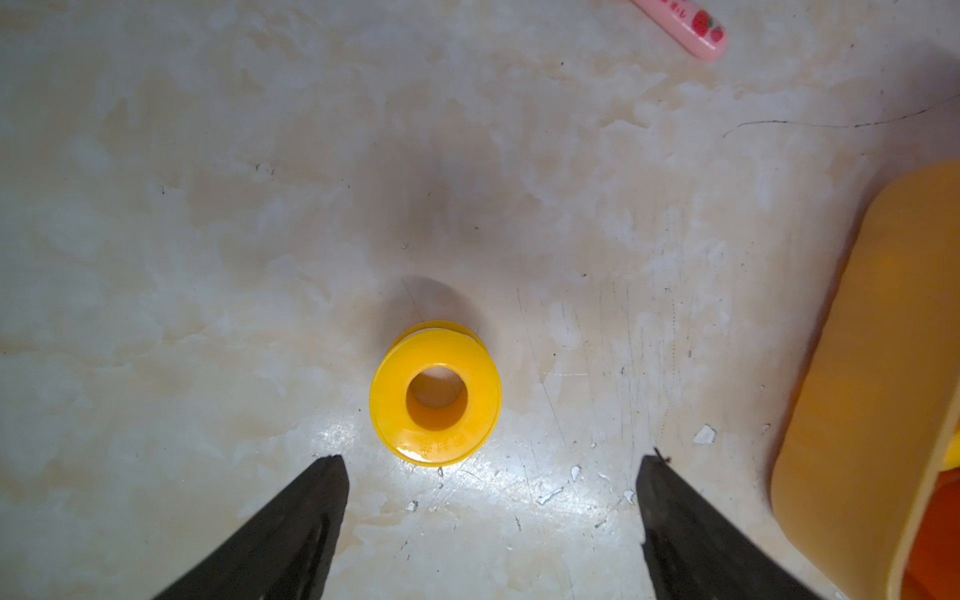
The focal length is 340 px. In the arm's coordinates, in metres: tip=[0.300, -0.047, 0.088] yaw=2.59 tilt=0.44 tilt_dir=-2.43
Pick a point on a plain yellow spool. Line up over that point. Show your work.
Plain yellow spool: at (431, 436)
Where the gripper would land: (467, 406)
Error right in the picture: about -0.016 m
Error up in the picture: about -0.011 m
Picture right, in the arm's axes = (cos(yaw), sin(yaw)) = (cos(2.59), sin(2.59)) = (-0.852, 0.524)
Picture up, in the arm's axes = (-sin(yaw), cos(yaw)) = (-0.524, -0.852)
Move = error right * picture right + error up * picture up = -0.016 * (-0.852, 0.524) + (-0.011) * (-0.524, -0.852) = (0.019, 0.001) m
Target = tip + move = (0.300, -0.047) + (0.019, 0.001) = (0.319, -0.046) m
Length of the move = sqrt(0.019^2 + 0.001^2) = 0.019 m
Lined up before the move (within 0.02 m)? 0.019 < 0.02, so yes
